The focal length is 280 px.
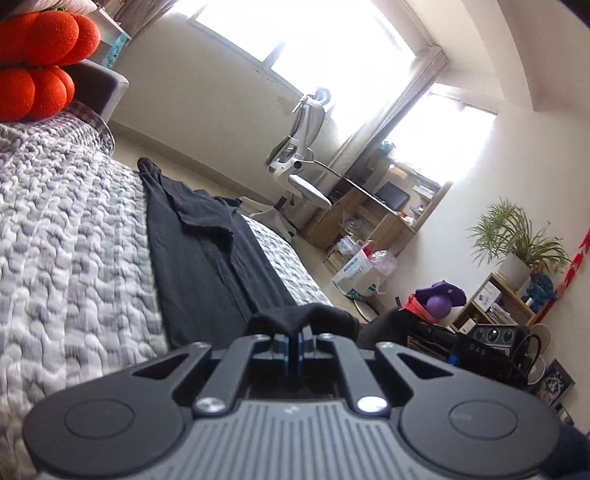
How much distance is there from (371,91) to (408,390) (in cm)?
303.0

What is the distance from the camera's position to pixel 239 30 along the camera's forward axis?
1.67 m

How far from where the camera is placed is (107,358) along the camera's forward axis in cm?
16.7

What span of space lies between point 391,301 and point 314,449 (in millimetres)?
2209

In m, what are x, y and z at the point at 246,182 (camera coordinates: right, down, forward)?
(-0.415, -0.727, 2.491)

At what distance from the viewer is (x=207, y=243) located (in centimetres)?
40.5

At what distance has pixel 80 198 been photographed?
275 mm

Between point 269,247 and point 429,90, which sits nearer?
point 269,247

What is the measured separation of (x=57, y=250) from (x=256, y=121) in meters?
2.33

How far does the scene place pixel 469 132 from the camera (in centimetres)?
203.1

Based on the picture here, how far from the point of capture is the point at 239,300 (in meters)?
0.35

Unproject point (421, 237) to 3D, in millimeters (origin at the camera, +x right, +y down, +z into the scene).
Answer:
(1072, -189, 2090)

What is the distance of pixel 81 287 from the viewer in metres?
0.20

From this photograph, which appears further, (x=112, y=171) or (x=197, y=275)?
(x=112, y=171)

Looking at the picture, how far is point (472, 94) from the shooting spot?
6.472 ft

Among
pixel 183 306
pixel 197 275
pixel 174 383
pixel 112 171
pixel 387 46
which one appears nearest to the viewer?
pixel 174 383

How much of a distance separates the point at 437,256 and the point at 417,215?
469mm
